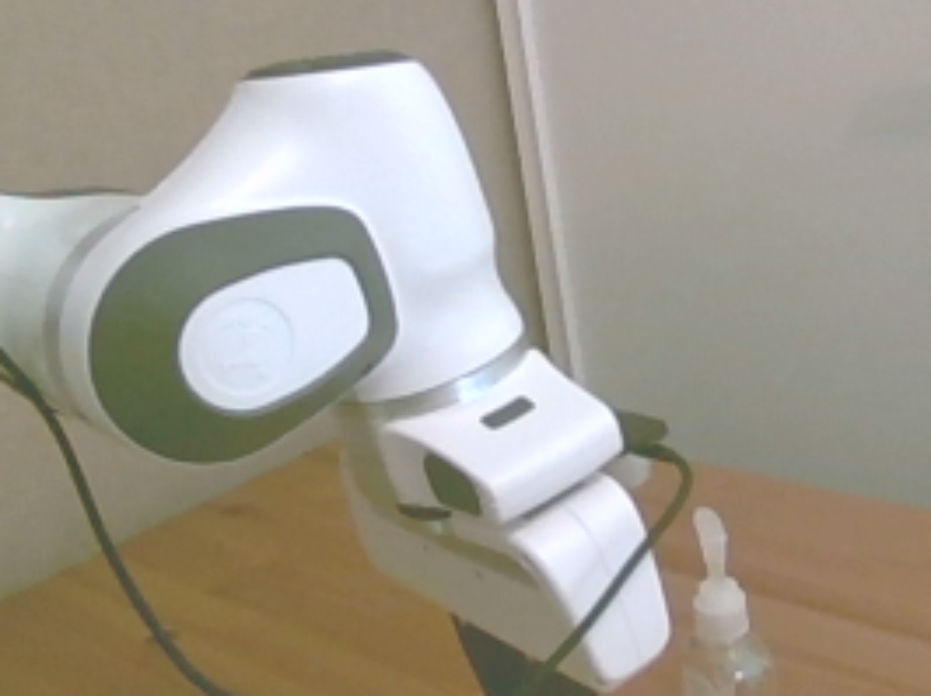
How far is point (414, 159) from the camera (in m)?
0.52
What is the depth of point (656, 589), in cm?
53.6
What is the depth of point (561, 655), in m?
0.55
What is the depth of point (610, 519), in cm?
52.7
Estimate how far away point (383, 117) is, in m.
0.52
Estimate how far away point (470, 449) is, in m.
0.52
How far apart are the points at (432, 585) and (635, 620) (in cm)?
13.4
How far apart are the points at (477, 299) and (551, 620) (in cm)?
12.9
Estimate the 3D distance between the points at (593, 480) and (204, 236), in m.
0.17
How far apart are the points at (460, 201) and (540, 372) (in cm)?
7.9
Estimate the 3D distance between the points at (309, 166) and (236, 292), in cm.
5.9
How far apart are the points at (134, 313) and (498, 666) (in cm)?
26.4
